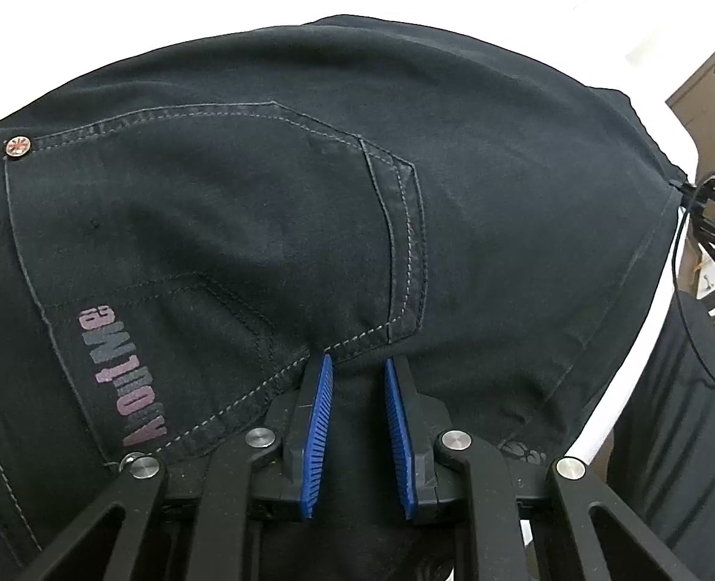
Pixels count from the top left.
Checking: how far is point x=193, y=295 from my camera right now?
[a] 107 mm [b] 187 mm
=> [a]
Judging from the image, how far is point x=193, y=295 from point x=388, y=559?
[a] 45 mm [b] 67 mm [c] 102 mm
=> [c]
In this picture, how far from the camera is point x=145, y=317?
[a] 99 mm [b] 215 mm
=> [a]
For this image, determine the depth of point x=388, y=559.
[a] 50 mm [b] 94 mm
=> [b]
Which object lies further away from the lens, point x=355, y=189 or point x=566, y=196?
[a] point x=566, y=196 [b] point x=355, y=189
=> [a]
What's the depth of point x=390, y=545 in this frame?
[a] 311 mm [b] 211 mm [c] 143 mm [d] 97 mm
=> [d]
